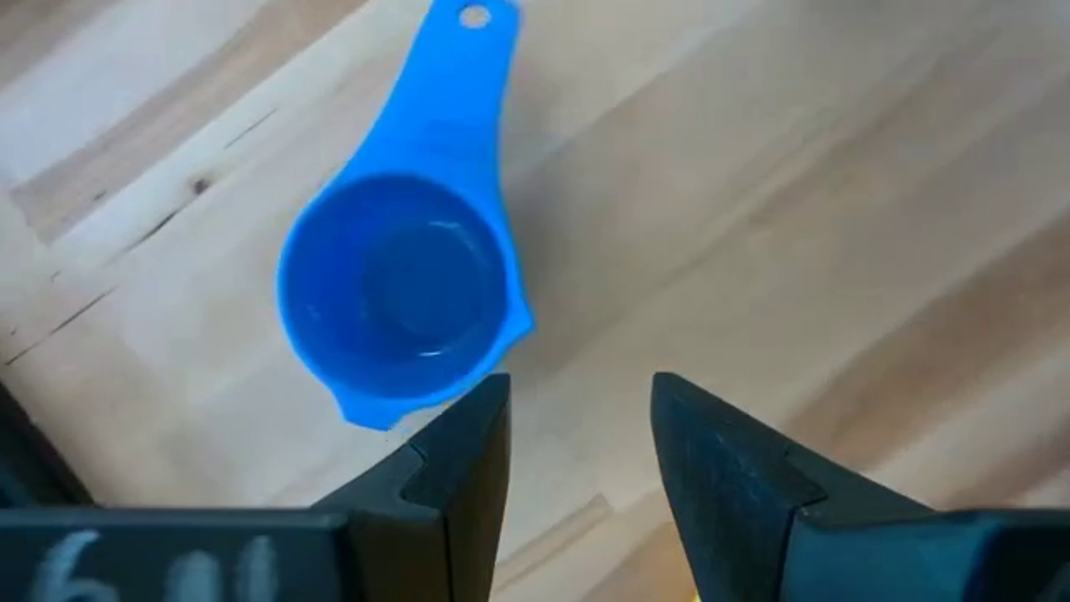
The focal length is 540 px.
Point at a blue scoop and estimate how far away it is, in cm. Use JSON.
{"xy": [407, 315], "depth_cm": 21.4}
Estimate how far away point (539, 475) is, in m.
0.220
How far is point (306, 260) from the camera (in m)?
0.177
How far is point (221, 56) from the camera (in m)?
0.210
